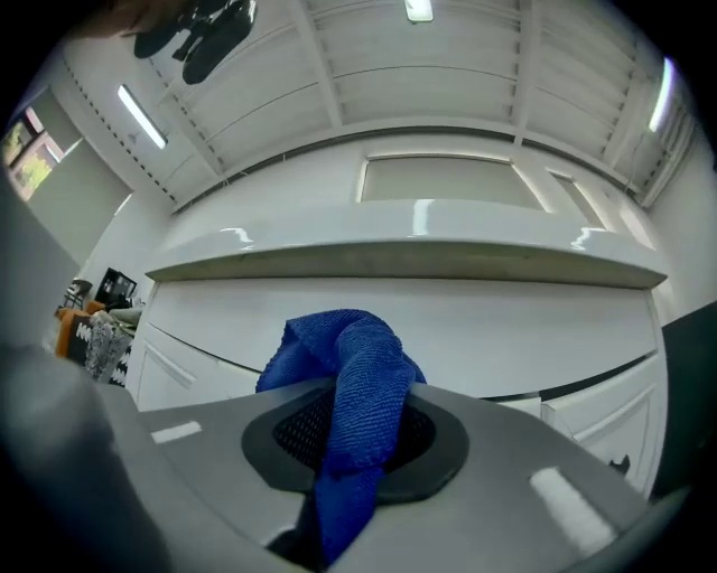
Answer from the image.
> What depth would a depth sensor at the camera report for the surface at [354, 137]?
147.5 cm
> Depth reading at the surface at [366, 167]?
142.1 cm
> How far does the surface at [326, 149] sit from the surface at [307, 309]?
211.5 cm
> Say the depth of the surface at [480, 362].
9.8 cm
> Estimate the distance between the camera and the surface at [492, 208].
10.5 cm
